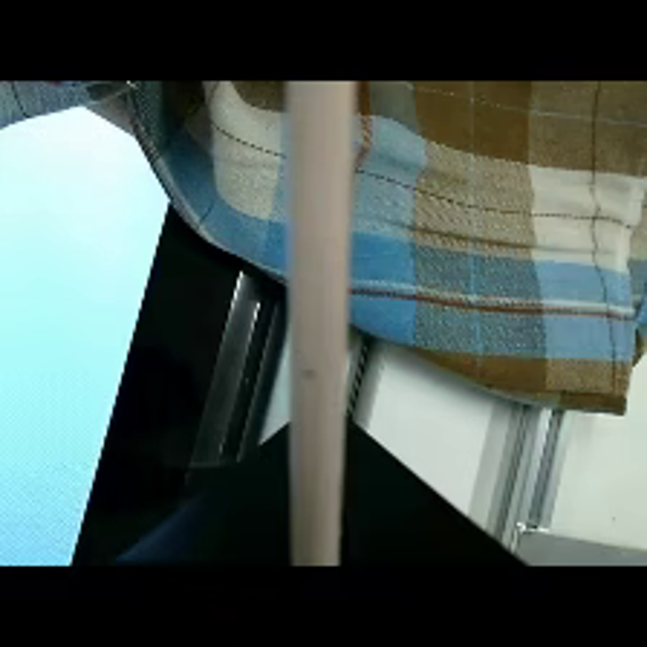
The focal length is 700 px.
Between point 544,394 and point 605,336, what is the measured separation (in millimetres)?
36

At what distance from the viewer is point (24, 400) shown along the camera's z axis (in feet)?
0.84

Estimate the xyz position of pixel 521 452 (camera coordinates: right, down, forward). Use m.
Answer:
(0.105, 0.056, 0.333)

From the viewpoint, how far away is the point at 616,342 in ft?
1.00

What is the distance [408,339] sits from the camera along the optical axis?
0.30m

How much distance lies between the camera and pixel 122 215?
0.865 ft

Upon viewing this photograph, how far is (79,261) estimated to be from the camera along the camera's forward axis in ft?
0.85

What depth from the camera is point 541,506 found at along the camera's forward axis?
337 mm

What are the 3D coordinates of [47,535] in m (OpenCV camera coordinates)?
(-0.095, 0.076, 0.260)

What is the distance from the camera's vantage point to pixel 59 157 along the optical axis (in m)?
0.25

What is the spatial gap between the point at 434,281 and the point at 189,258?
10.6 centimetres

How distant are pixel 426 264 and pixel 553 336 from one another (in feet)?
0.21

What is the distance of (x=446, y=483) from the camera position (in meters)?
0.32

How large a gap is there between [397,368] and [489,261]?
0.206ft

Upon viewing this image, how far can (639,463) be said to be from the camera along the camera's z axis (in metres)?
0.36

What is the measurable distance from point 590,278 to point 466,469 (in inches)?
4.05

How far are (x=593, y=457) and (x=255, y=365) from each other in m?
0.19

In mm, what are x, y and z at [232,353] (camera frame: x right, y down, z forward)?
(-28, 8, 283)
